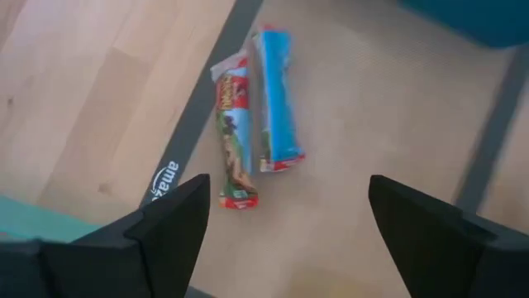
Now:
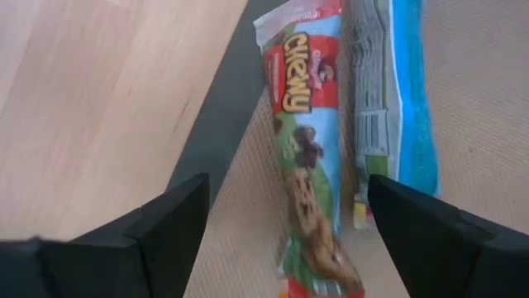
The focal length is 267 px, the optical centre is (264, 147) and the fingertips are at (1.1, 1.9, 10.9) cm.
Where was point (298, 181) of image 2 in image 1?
[225, 141]
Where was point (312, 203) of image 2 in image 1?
[230, 150]
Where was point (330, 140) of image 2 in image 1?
[240, 122]
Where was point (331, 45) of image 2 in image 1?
[242, 80]
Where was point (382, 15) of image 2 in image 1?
[262, 66]
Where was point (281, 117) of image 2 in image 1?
[219, 112]
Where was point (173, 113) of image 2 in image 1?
[169, 113]
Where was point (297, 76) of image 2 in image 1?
[225, 94]
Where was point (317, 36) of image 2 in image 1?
[236, 76]
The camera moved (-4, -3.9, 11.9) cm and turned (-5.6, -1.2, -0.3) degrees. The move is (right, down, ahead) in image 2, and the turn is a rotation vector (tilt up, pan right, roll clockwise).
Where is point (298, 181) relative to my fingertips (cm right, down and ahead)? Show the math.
Same point in image 1: (225, 141)
Lens distortion: small
Without the rotation = (225, 141) rotated by (5.6, 1.2, 0.3) degrees = (231, 115)
Shift in x = 231 − 298 = -67 px
Pixels from centre = 231 − 264 = -33 px
Depth = (focal length × move right − pixels from centre × move ahead) ÷ shift = (267 × (-4) − (-33) × 11.9) ÷ (-67) = (-1068 − (-392.7)) ÷ (-67) = -675.3 ÷ (-67) = 10.1 cm
Right of the camera = (x − centre x) × depth ÷ focal length = (298 − 264) × 10.1 ÷ 267 = 1.3 cm
Down from the camera = (y − centre y) × depth ÷ focal length = (181 − 147) × 10.1 ÷ 267 = 1.3 cm
Offset = (right, down, depth) − fingertips = (1.3, 1.3, 10.1) − (1.1, 1.9, 10.9) = (0.2, -0.6, -0.8) cm
Between the fingers? yes
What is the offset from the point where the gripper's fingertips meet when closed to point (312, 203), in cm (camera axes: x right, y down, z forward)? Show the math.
Same point in image 1: (230, 150)
Lens distortion: small
Without the rotation = (230, 150) rotated by (5.6, 1.2, 0.3) degrees = (236, 124)
Shift in y = 124 − 203 = -79 px
Pixels from centre = 124 − 147 = -23 px
Depth = (focal length × move down − pixels from centre × move ahead) ÷ shift = (267 × (-3.9) − (-23) × 11.9) ÷ (-79) = (-1041.3 − (-273.7)) ÷ (-79) = -767.6 ÷ (-79) = 9.7 cm
Right of the camera = (x − centre x) × depth ÷ focal length = (312 − 264) × 9.7 ÷ 267 = 1.7 cm
Down from the camera = (y − centre y) × depth ÷ focal length = (203 − 147) × 9.7 ÷ 267 = 2.0 cm
Offset = (right, down, depth) − fingertips = (1.7, 2.0, 9.7) − (1.1, 1.9, 10.9) = (0.6, 0.1, -1.2) cm
Between the fingers? yes
